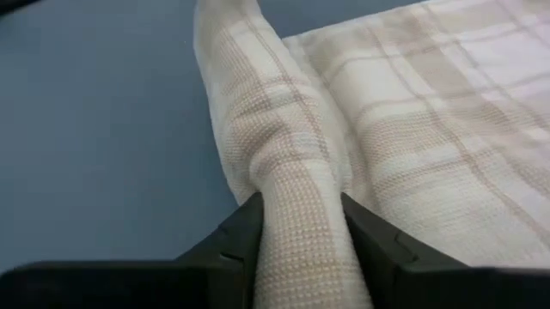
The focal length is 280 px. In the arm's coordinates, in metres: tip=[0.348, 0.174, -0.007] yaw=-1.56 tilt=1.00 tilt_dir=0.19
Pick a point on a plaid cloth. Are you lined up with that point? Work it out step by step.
Plaid cloth: at (384, 108)
Where the gripper would land if lowered straight down: (302, 203)
Gap right in the picture: about 0.047 m
Gap up in the picture: about 0.069 m
Picture right, in the arm's axes = (cos(yaw), sin(yaw)) = (cos(-1.56), sin(-1.56)) = (0.011, -1.000)
Picture up, in the arm's axes = (-sin(yaw), cos(yaw)) = (1.000, 0.011)
Move = gap right * picture right + gap up * picture up = 0.047 * (0.011, -1.000) + 0.069 * (1.000, 0.011) = (0.070, -0.046) m
New position = tip + move = (0.348, 0.174) + (0.070, -0.046) = (0.418, 0.128) m
Length of the move = sqrt(0.070^2 + (-0.046)^2) = 0.084 m
Lined up (within 0.02 m)? 0.084 >= 0.02, so no
